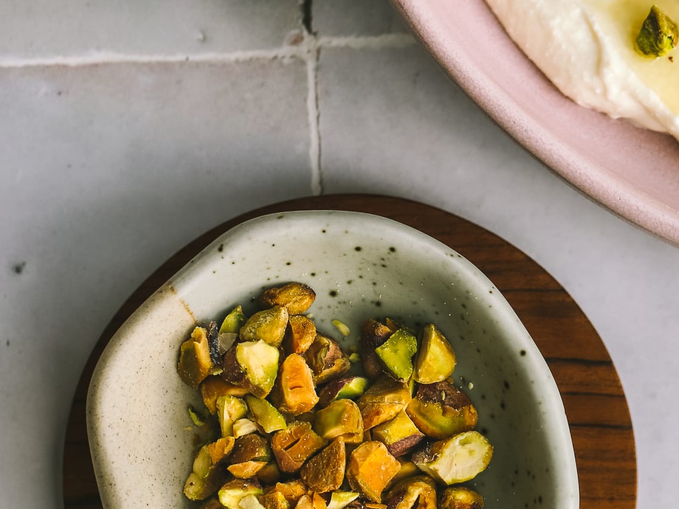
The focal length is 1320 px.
Guess how far the pistachio piece @ column 455, row 458 is from the lens. Answer in centimeters. No need to be exact.
Answer: 24
Give the depth of the bowl rim @ column 550, row 428 relative to the camera. Answer in centimeters. No need to be exact.
Answer: 23
What's the camera's distance to the speckled ceramic bowl @ column 348, row 294? Answer in centimeters. No need to be exact.
Answer: 24
